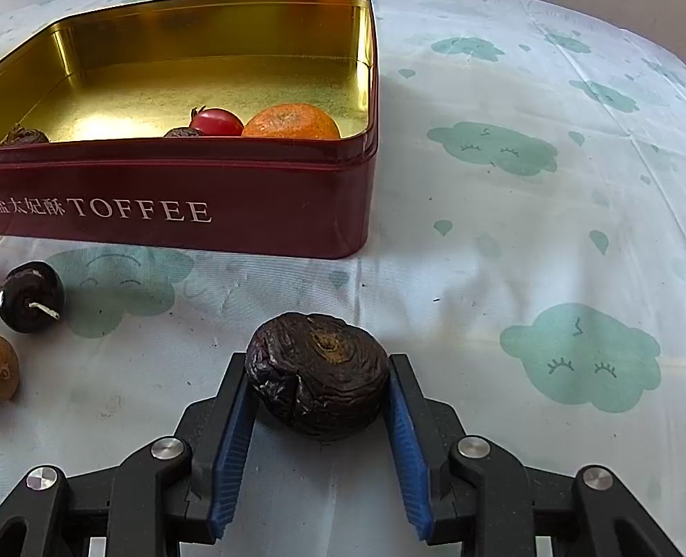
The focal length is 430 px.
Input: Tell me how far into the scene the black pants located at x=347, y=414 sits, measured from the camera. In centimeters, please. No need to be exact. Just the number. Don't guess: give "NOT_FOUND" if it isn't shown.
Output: NOT_FOUND
Input: How far does the spot at pixel x=57, y=401 sit from the spot at pixel x=191, y=481, in centimeters? No need to be exact. Just the number.
Output: 8
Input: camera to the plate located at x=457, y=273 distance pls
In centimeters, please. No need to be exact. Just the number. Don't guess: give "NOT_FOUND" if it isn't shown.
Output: NOT_FOUND
Input: i need the depth for the wrinkled dark brown fruit located at x=318, y=389
In centimeters, please. No need to be exact. Just the number. Don't guess: give "NOT_FOUND" if it isn't shown.
Output: 10
Input: Measure the straight-line distance from the spot at pixel x=147, y=451 to the spot at pixel x=554, y=321. In centimeters, please. No need to be exact. Just the number.
Output: 14
Input: Give a pixel on the tin, and its distance along the optical axis in centimeters. Don't guess: give "NOT_FOUND" if it isn't shown.
Output: x=275, y=198, 14 cm
